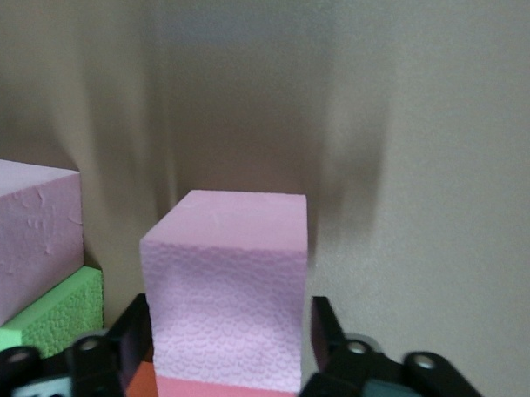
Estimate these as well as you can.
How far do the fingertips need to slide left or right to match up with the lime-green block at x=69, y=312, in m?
I'd say 0.09m left.
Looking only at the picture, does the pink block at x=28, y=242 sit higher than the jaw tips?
Yes.
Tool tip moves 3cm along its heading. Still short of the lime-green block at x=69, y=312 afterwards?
No.
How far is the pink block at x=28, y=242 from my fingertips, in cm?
10cm in a straight line.
